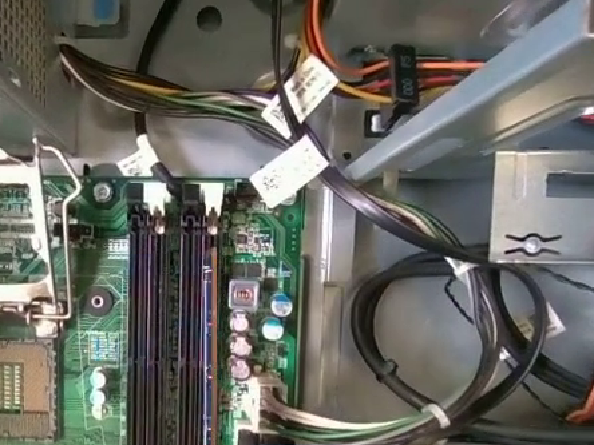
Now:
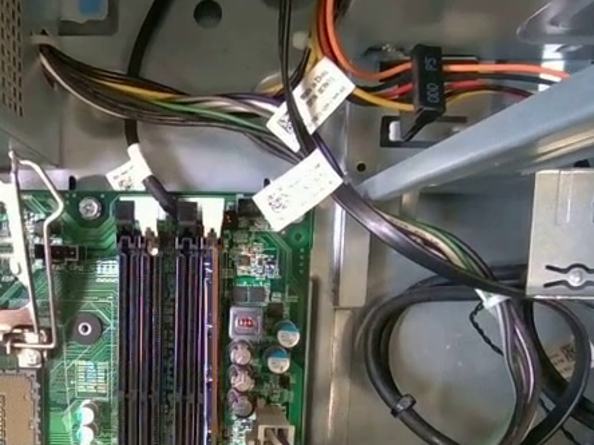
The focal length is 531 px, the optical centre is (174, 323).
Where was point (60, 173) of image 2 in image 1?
[76, 161]
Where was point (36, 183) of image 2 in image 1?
[55, 169]
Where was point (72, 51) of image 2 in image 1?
[89, 51]
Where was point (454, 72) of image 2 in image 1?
[427, 69]
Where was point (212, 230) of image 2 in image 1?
[213, 209]
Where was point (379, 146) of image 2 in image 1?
[363, 137]
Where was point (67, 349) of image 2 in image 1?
[81, 320]
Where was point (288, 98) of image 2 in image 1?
[280, 90]
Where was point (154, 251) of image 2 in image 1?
[161, 230]
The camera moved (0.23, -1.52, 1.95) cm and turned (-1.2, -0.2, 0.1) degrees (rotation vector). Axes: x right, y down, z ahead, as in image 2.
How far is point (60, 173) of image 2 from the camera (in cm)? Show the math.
Match in image 1: (76, 161)
Lens distortion: small
Without the rotation = (76, 161) rotated by (1.2, 0.2, -0.1) degrees = (77, 149)
Shift in y = 149 - 173 = -24 px
Pixels from centre = 149 - 323 = -174 px
Depth = (focal length * move down - pixels from centre * move ahead) / shift = (531 * (-1.52) - (-174) * 1.95) / (-24) = (-807.12 - (-339.3)) / (-24) = -467.82 / (-24) = 19.5 cm
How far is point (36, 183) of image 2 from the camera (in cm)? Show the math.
Match in image 1: (55, 169)
Lens distortion: small
Without the rotation = (55, 169) rotated by (1.2, 0.2, -0.1) degrees = (56, 157)
Shift in y = 157 - 183 = -26 px
Pixels from centre = 157 - 323 = -166 px
Depth = (focal length * move down - pixels from centre * move ahead) / shift = (531 * (-1.52) - (-166) * 1.95) / (-26) = (-807.12 - (-323.7)) / (-26) = -483.42 / (-26) = 18.6 cm
